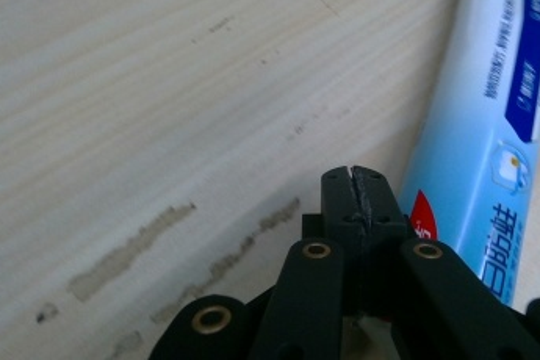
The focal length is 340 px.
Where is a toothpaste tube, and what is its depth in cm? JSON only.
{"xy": [465, 198], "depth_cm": 11.0}
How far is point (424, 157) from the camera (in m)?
0.120
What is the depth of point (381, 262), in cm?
7.7
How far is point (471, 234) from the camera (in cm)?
9.7
